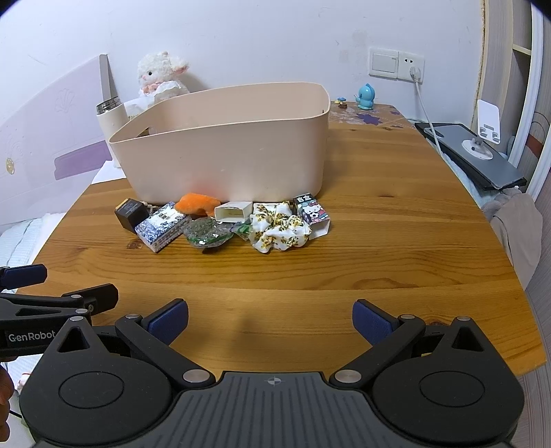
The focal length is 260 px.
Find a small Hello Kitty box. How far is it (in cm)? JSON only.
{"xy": [307, 206], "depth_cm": 28.7}
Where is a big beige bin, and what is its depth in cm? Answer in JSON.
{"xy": [253, 142], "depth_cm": 25.4}
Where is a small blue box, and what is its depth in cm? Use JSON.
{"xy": [165, 224], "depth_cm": 29.1}
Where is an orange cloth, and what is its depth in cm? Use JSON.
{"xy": [192, 203], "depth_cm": 28.9}
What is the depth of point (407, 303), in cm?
21.5
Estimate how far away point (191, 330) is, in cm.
21.8
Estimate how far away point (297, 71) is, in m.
0.60
